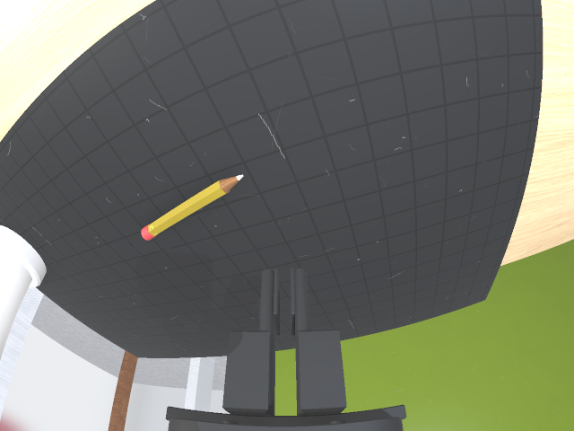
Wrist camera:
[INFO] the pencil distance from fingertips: 7.9 centimeters
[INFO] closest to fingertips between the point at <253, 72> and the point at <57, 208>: The point at <253, 72>
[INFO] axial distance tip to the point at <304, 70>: 6.2 centimeters
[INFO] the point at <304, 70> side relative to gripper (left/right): Right
